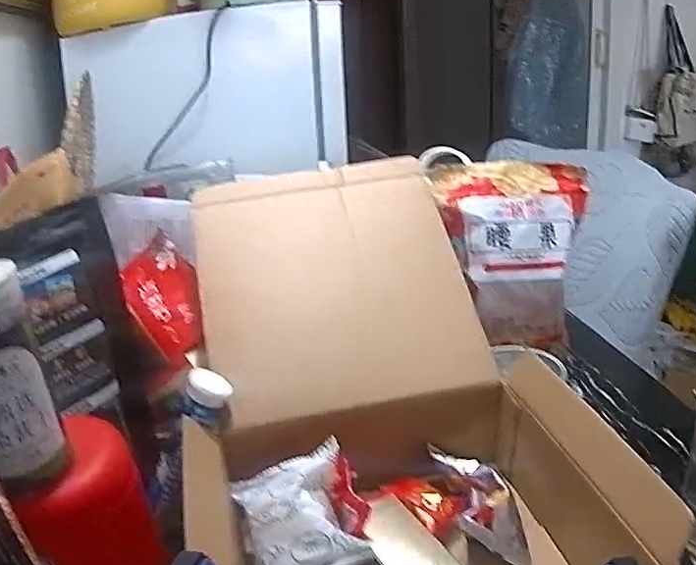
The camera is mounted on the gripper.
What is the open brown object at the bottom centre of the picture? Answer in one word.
box
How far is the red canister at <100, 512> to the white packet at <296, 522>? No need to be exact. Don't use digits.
five inches
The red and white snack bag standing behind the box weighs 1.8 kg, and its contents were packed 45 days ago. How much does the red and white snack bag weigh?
The red and white snack bag weighs 1.8 kg.
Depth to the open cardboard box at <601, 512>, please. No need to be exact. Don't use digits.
fourteen inches
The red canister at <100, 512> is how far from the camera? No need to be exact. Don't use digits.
twelve inches
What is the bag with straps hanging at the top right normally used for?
carrying things
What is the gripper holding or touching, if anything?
nothing visible
